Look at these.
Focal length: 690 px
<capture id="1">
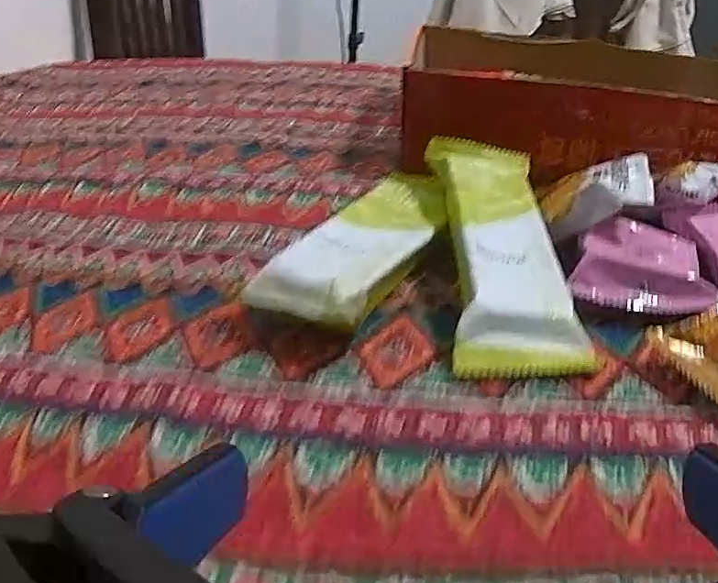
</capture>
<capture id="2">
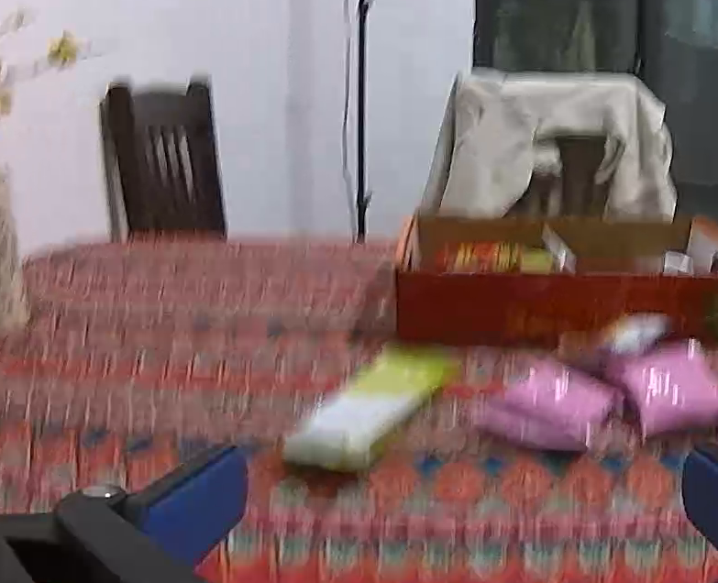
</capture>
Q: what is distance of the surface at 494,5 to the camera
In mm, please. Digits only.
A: 2064
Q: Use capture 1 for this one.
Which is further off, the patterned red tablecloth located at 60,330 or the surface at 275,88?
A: surface at 275,88
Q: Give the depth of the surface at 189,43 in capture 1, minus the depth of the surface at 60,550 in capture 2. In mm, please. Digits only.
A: 1097
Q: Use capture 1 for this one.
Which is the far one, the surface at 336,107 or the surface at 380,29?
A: surface at 380,29
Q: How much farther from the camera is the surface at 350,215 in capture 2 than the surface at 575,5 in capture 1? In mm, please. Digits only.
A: 928
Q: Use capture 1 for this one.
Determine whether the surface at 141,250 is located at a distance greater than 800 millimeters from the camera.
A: No
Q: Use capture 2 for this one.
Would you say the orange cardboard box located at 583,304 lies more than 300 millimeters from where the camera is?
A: Yes
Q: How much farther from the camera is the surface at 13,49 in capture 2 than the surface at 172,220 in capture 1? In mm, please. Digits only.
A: 397
